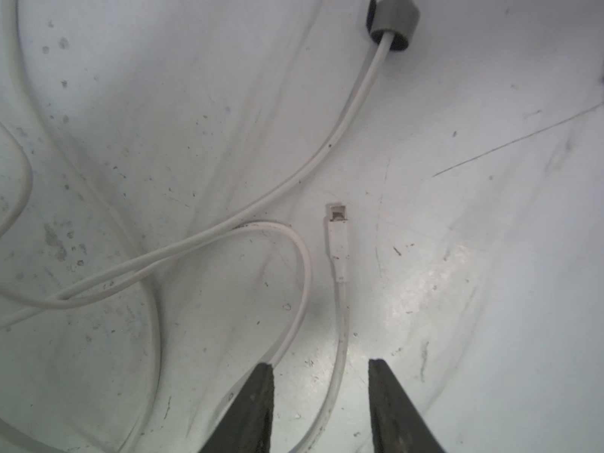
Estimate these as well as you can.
**Question:** What's the range from the camera to pixel <14, 399>? Reply in plain English.
**Answer:** The camera is 14.9cm from pixel <14, 399>.

**Question:** What is the distance between the camera and pixel <345, 26>? Reply in plain English.
**Answer:** I'd estimate 11.3cm.

**Question:** camera to pixel <360, 312> distance pls
Reply in plain English.
**Answer:** Looks like 12.5cm.

**Question:** How far back from the lens is pixel <240, 73>? Reply in plain English.
**Answer:** Depth: 11.9cm.

